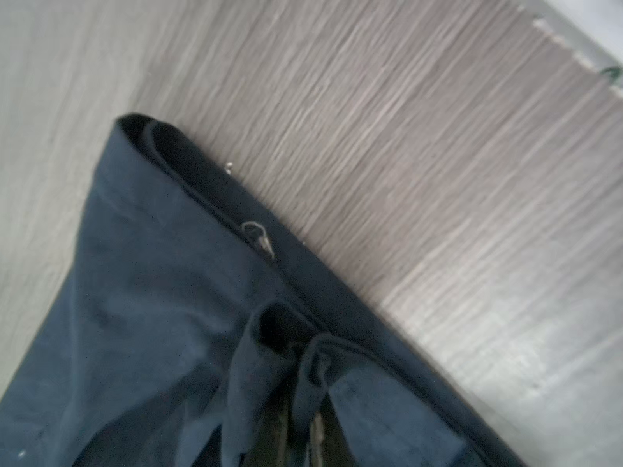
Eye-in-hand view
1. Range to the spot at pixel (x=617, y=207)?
7.7 cm
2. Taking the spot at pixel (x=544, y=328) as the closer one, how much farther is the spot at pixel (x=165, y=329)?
2.7 cm
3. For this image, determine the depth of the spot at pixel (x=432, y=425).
9.7 cm
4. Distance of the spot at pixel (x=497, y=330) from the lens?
9.1 cm
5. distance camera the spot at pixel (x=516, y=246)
8.5 cm
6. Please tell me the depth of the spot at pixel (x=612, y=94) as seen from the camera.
7.3 cm
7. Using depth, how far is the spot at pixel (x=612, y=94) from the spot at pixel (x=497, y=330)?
7.3 cm
